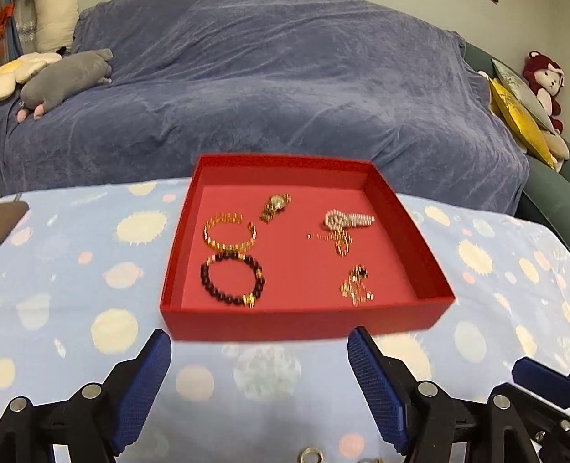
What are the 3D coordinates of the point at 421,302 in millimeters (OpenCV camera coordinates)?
(111, 54, 203)

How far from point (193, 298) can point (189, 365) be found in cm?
6.6

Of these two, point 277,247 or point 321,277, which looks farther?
point 277,247

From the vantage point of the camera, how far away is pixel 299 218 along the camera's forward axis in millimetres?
349

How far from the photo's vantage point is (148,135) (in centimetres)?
71.6

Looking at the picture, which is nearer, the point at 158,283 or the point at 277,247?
the point at 158,283

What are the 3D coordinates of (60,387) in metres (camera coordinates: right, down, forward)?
(-0.182, 0.123, 0.149)

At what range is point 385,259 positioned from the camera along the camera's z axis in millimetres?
307

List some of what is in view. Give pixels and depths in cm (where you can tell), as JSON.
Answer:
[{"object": "gold bangle", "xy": [230, 233]}, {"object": "red tray", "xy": [305, 321], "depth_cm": 19.8}, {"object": "gold watch", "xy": [275, 207], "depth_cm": 34.3}, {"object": "dark bead bracelet", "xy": [232, 280]}, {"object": "blue throw", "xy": [259, 91], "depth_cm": 80.0}]

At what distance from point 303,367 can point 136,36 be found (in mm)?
1473

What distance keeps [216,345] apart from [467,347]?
0.25 meters

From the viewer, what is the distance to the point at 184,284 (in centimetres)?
25.1

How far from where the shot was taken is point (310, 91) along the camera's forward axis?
85.2 centimetres

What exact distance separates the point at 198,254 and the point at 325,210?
0.564ft

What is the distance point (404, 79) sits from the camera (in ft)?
3.40

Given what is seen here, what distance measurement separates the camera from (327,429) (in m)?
0.17

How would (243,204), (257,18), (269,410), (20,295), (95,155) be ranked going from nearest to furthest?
1. (269,410)
2. (20,295)
3. (243,204)
4. (95,155)
5. (257,18)

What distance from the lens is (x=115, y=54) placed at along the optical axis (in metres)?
0.96
